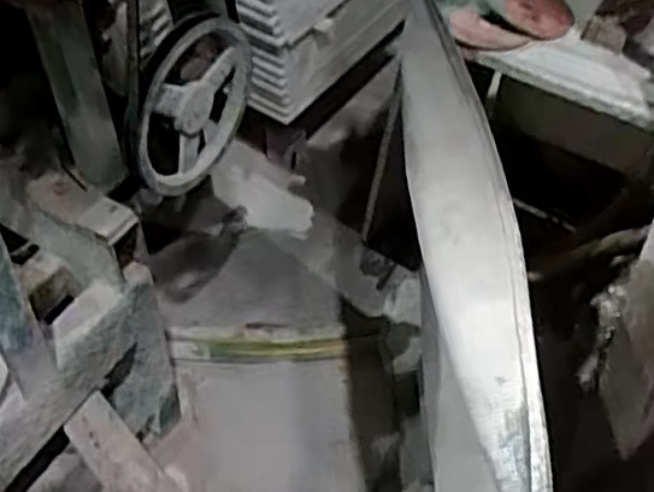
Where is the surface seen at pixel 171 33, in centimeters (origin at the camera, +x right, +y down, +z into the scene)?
(-16.2, -22.1, 84.5)

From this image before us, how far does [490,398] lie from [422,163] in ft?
0.860

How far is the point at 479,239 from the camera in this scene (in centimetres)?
70.3

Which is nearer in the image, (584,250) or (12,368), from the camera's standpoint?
(12,368)

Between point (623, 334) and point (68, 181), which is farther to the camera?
point (68, 181)

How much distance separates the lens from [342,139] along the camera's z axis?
1.612 meters

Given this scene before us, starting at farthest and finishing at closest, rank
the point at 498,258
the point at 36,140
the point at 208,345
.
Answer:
the point at 208,345, the point at 36,140, the point at 498,258

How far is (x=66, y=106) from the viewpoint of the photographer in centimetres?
80.1

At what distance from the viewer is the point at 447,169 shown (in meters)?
0.764

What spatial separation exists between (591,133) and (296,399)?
65.3cm

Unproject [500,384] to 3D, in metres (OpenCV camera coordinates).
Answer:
(0.131, 0.105, 0.602)

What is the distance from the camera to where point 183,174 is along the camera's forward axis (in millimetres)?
918

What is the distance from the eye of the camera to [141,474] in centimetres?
89.8

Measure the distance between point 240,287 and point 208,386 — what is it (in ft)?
0.686

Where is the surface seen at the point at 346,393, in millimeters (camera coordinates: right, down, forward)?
(31, 241, 1290)

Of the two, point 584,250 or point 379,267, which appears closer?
point 584,250

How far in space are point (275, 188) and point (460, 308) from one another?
0.890 m

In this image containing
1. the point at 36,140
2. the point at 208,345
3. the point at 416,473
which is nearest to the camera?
the point at 36,140

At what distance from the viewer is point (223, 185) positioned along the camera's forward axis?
143.5 centimetres

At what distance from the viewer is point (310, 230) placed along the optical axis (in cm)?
149.0

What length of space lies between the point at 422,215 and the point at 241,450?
64.2cm

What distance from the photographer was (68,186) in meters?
0.898

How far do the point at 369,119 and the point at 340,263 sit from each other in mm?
338
